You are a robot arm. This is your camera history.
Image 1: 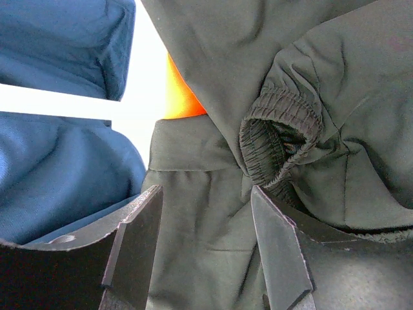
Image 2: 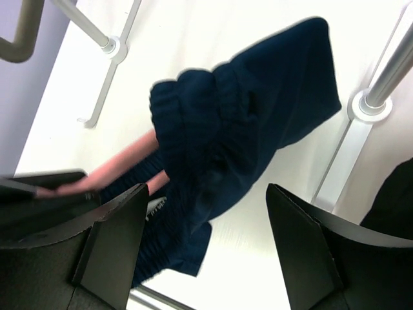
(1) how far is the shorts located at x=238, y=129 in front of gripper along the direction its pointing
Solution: 0.019 m
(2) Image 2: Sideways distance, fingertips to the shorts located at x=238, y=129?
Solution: Right 0.018 m
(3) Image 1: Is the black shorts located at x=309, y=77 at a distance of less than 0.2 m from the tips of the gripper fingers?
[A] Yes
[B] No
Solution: A
